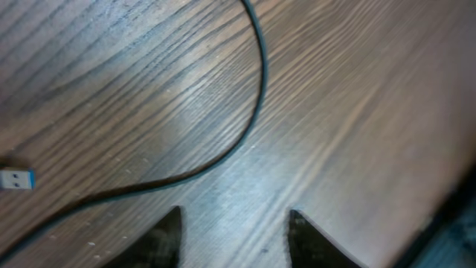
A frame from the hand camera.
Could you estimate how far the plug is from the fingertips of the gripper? 13.2 centimetres
